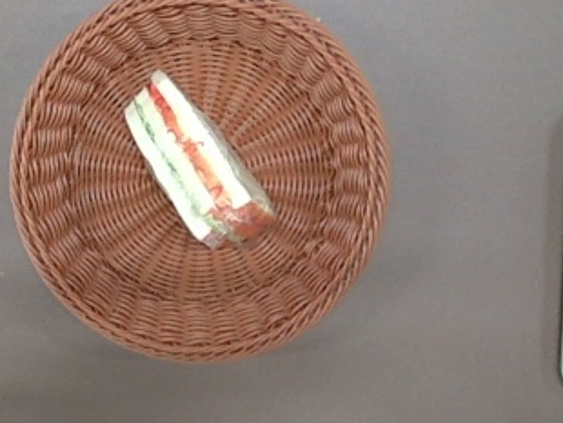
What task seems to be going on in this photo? A robot or hand-held gripper seems to be picking up or placing a food item.
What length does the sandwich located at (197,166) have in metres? The longest measurement of the sandwich located at (197,166) is around 0.136 meters.
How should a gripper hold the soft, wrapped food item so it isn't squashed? Gently, with light pressure
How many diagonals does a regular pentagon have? A regular pentagon has five diagonals.
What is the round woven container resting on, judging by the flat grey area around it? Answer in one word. Surface
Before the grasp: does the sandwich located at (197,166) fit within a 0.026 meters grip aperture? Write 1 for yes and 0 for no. 0
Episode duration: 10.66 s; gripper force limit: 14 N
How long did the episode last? The episode lasted 10.66 s.
